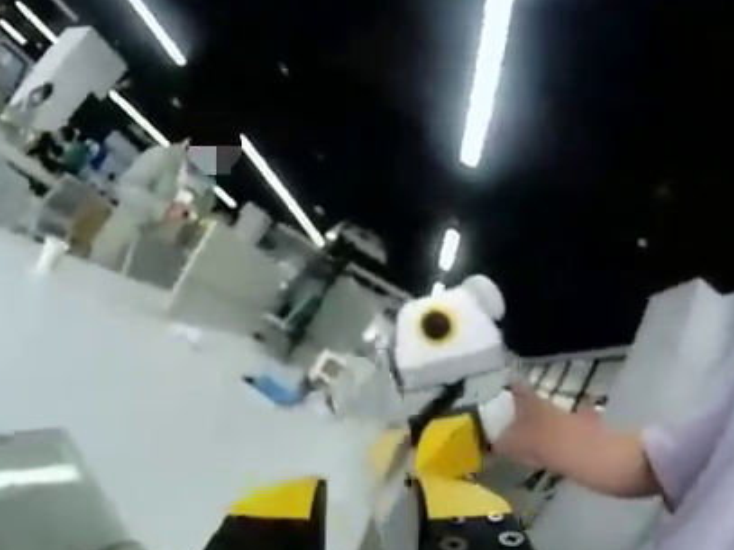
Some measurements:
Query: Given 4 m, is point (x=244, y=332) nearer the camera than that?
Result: yes
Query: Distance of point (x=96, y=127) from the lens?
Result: Estimated at 2854 mm.
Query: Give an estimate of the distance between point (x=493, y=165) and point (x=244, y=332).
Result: About 2446 mm apart.
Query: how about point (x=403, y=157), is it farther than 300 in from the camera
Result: no
